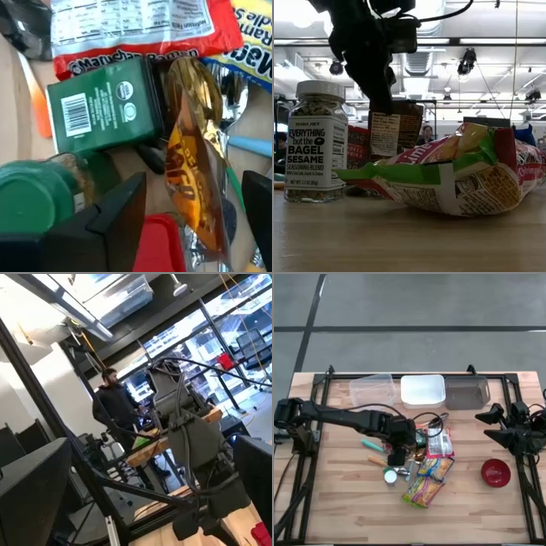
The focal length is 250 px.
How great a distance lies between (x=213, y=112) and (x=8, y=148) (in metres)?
0.18

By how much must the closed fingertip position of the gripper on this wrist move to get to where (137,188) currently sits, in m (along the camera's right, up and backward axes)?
(-0.026, 0.002, 0.020)

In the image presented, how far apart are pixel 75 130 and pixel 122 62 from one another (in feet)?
0.20

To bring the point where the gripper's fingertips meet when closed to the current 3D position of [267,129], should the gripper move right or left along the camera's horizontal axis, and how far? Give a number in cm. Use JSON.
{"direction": "right", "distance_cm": 8.4}

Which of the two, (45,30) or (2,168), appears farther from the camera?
(45,30)

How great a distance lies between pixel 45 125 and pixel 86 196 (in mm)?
118

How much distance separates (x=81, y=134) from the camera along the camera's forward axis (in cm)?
18.3

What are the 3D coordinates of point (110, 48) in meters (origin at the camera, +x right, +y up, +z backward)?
(-0.017, 0.063, -0.180)

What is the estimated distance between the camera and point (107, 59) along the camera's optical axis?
0.609 feet

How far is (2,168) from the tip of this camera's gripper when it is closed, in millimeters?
83

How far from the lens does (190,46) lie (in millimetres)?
166

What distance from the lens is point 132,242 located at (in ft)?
0.27

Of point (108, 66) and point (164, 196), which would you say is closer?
point (108, 66)

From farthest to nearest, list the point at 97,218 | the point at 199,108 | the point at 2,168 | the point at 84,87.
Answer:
the point at 84,87 → the point at 199,108 → the point at 2,168 → the point at 97,218

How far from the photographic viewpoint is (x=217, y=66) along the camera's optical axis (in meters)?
0.17

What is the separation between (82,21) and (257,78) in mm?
130

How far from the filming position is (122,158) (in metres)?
0.21

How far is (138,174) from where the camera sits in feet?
0.34

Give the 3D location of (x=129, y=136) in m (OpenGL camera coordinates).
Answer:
(-0.004, 0.000, -0.170)

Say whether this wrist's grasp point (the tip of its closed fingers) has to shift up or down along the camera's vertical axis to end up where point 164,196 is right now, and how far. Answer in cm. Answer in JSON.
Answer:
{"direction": "down", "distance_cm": 3.0}

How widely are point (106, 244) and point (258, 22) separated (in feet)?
0.53

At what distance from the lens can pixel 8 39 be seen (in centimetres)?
21.6

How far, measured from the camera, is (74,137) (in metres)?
0.18

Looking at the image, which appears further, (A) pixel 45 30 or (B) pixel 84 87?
(A) pixel 45 30

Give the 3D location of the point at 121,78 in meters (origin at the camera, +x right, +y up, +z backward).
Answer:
(-0.010, 0.040, -0.174)

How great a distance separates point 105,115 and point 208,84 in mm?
77

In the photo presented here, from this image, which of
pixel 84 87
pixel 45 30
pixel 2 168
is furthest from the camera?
pixel 45 30
